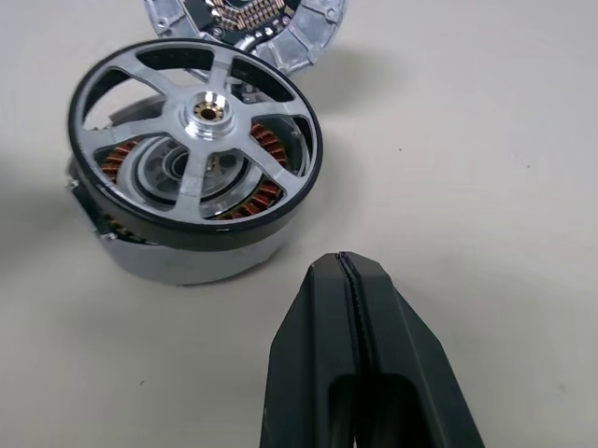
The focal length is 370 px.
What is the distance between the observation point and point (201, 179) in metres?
0.122

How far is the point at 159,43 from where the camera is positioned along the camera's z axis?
0.133 m

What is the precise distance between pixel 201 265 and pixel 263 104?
0.067 meters

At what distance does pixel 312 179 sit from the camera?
13.7cm

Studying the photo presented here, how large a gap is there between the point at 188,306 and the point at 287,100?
91 millimetres

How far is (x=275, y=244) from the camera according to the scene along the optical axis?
0.476 ft

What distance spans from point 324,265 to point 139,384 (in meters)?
0.081

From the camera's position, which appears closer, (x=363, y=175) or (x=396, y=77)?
(x=363, y=175)

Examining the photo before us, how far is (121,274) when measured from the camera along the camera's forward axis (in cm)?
14.6

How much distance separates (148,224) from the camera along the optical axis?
107 mm

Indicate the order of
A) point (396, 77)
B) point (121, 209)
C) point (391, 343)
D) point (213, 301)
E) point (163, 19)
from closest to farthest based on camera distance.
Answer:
point (391, 343) < point (121, 209) < point (213, 301) < point (163, 19) < point (396, 77)

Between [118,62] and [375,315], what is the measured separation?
11.5 cm

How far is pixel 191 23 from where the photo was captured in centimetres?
16.5

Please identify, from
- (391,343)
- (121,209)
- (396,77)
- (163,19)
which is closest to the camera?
(391,343)

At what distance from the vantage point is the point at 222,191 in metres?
0.138

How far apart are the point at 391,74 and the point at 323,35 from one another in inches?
3.19

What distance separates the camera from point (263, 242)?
5.26 inches

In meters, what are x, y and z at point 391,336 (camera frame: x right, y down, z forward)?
(0.017, 0.019, 0.063)

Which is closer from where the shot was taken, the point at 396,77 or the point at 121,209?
the point at 121,209

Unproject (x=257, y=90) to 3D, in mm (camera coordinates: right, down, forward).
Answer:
(-16, -58, 161)

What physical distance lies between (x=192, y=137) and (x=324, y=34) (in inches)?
3.18

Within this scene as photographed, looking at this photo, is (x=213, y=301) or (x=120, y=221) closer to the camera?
(x=120, y=221)

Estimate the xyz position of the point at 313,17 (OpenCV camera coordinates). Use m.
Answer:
(0.009, -0.090, 0.159)
